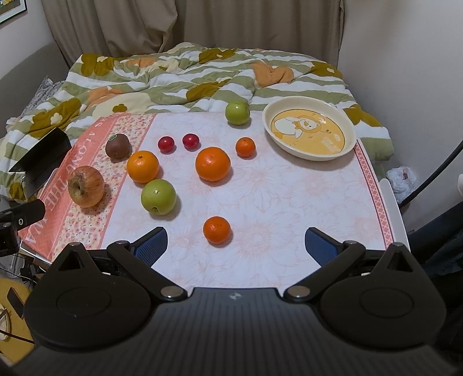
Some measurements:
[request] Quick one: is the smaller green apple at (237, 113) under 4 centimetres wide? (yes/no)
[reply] No.
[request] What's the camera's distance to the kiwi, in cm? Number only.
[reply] 38
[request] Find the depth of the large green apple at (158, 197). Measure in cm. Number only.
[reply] 30
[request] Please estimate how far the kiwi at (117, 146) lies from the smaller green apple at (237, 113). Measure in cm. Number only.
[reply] 25
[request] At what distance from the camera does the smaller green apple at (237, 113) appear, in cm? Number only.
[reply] 43
